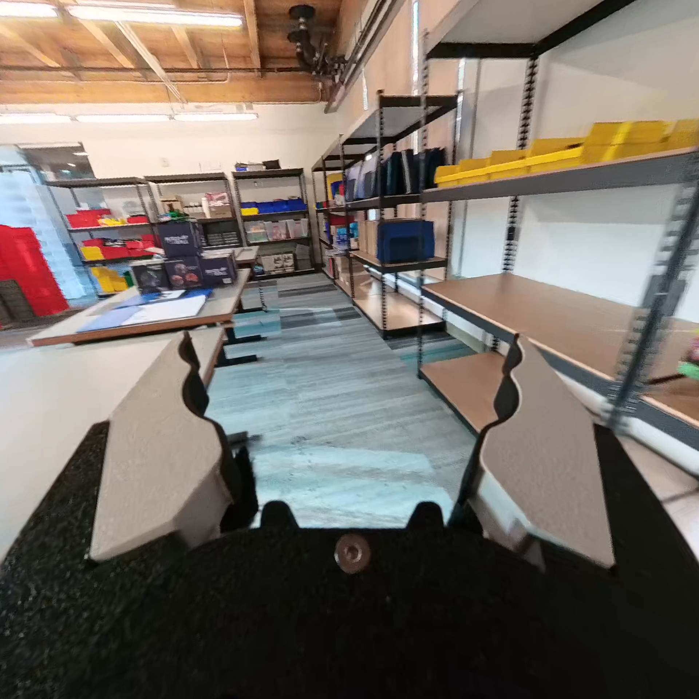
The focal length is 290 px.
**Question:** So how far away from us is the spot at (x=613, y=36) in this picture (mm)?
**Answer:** It's roughly 1183 millimeters from the lens.

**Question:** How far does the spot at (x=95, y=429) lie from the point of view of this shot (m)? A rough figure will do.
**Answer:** About 0.08 meters from the camera.

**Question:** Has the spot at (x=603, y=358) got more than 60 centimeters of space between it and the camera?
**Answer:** yes

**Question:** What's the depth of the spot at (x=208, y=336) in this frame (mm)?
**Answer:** It's roughly 1152 millimeters from the lens.

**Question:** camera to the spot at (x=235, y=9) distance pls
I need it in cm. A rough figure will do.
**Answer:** Roughly 368 centimeters.

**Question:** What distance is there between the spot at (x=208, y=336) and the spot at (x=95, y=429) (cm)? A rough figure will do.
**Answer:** Somewhere around 118 centimeters.

